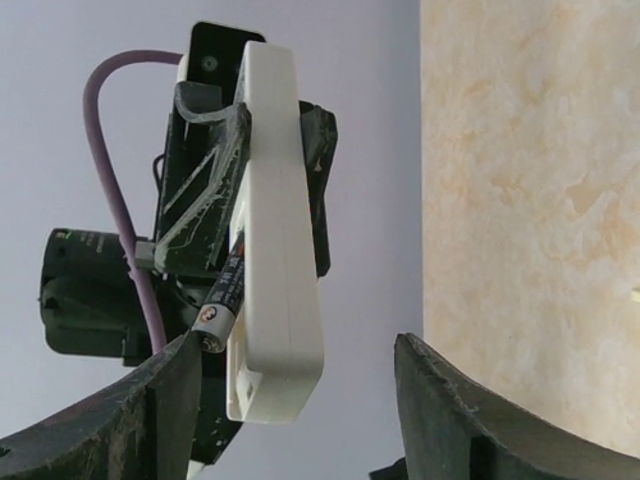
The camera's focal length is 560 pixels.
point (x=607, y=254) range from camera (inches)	16.5
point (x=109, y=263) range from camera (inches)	11.7
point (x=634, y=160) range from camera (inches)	15.5
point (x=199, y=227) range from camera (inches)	7.9
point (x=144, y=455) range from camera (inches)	3.6
